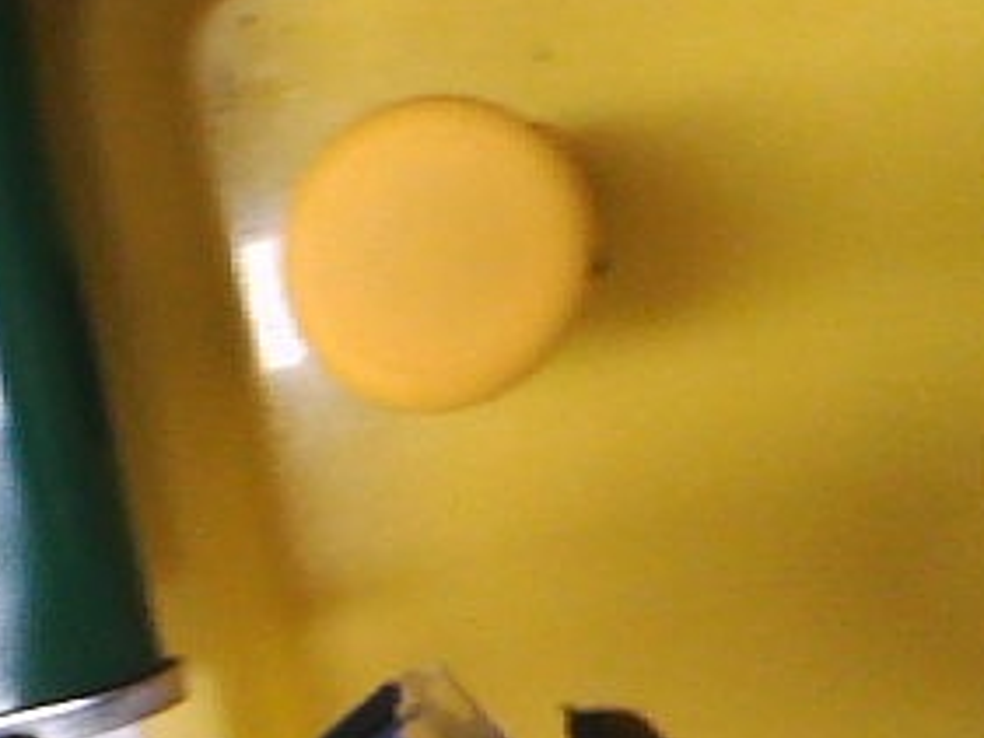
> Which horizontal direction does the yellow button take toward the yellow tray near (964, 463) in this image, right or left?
Right
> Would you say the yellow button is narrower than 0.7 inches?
No
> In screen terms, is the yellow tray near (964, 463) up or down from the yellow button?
Down
